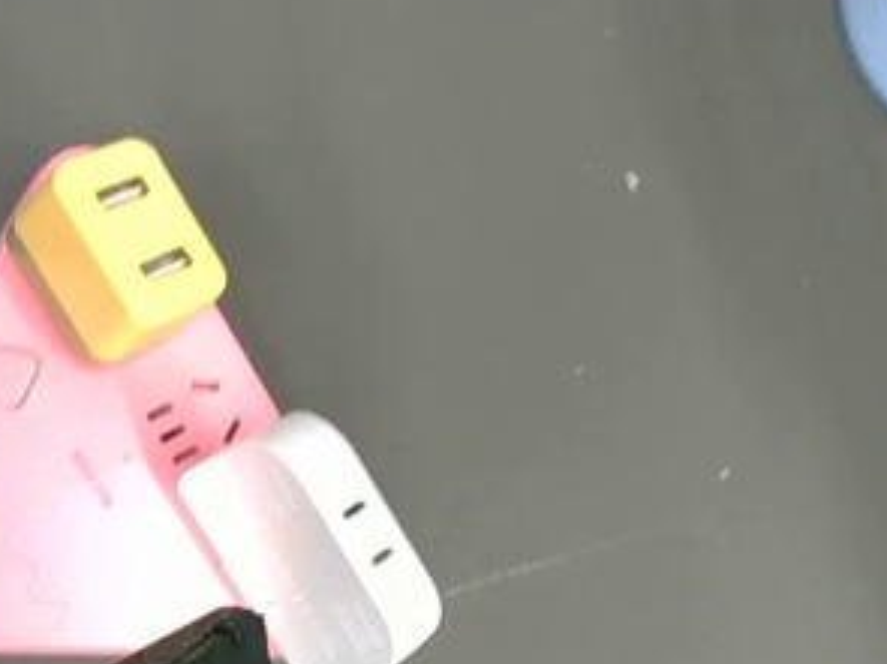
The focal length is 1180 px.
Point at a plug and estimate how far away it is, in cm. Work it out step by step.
Position in the image: (109, 238)
Edge pixels: (61, 162), (173, 330)
Size in the image = sqrt((173 - 61)**2 + (330 - 162)**2) = 202 px
Real size ~ 4.2 cm
Distance from the camera = focal length * real size / size in the image = 1180 * 4.2 / 202 = 24.5 cm
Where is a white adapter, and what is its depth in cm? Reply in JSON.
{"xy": [311, 542], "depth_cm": 27.4}
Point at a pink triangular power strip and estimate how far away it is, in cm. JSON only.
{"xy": [16, 524], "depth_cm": 27.9}
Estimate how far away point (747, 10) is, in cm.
42.9
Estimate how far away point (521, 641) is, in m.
0.38
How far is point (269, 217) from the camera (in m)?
0.35
